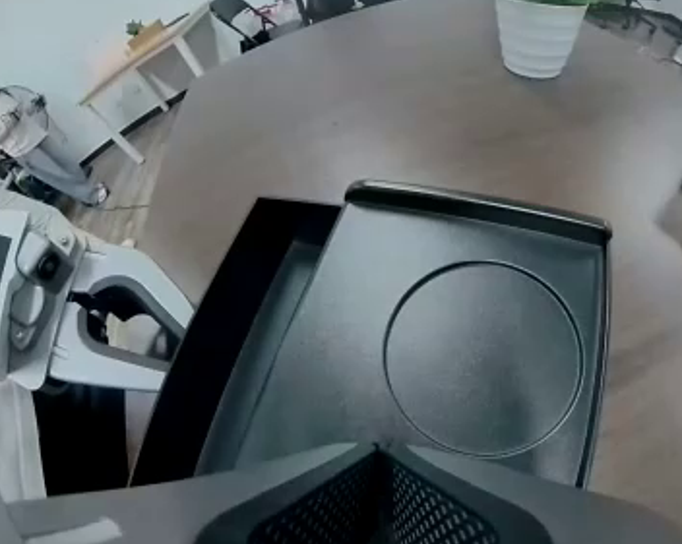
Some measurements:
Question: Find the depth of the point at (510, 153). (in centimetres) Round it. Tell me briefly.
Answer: Approximately 24 centimeters.

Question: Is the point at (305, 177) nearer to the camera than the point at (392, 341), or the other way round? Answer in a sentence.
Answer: The nearer one is the point at (392, 341).

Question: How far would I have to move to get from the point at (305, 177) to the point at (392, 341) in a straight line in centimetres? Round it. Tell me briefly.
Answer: approx 23 centimeters

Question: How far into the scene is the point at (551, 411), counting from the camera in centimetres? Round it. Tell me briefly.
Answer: About 8 centimeters.

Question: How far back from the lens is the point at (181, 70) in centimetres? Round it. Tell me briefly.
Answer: Maybe 255 centimeters.

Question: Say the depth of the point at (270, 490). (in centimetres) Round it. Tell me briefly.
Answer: About 6 centimeters from the camera.

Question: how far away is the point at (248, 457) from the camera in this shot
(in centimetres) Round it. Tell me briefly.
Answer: Estimated at 11 centimeters.

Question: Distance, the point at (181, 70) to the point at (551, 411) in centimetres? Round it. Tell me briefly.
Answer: approx 365 centimeters

